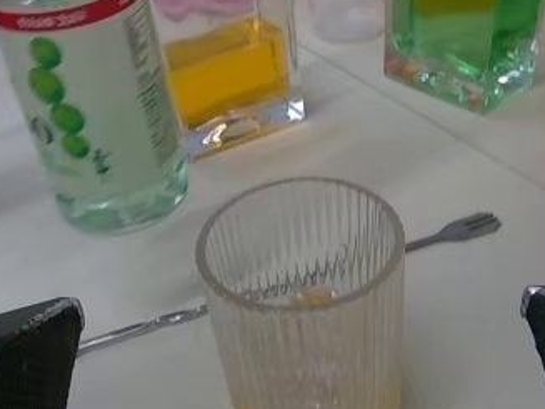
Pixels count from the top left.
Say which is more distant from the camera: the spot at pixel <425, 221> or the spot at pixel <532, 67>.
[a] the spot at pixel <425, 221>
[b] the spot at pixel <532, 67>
[b]
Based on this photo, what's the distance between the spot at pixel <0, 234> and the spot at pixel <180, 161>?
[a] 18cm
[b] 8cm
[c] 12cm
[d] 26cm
[c]
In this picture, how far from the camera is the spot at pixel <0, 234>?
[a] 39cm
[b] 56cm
[a]
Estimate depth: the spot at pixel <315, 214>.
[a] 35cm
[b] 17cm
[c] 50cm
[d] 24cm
[d]
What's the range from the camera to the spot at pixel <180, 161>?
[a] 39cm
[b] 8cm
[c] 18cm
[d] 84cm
[a]
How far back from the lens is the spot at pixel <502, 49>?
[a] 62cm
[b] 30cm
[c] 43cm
[c]
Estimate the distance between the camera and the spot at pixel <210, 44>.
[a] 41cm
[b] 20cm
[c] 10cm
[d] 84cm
[a]
